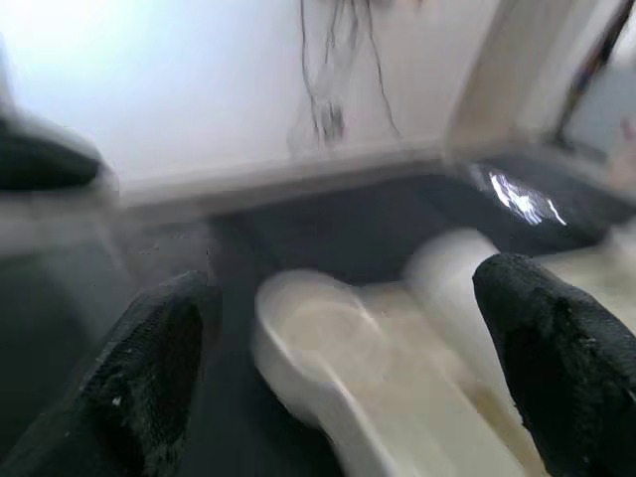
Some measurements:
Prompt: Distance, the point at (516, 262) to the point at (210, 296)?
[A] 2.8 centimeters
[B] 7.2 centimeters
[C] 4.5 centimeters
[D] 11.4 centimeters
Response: [B] 7.2 centimeters

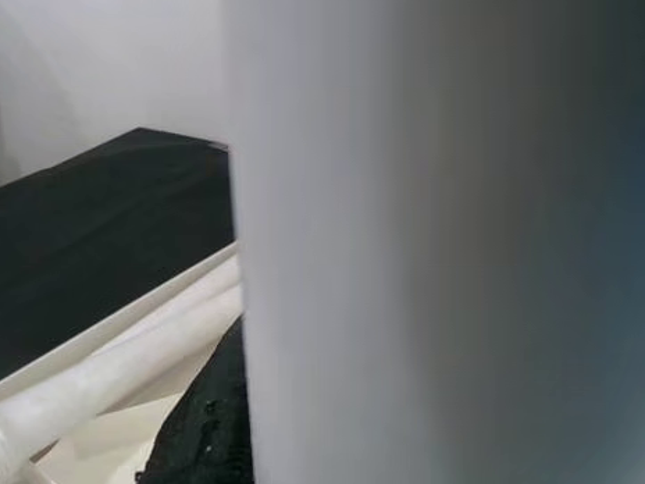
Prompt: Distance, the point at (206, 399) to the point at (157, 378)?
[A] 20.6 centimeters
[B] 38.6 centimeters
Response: [B] 38.6 centimeters

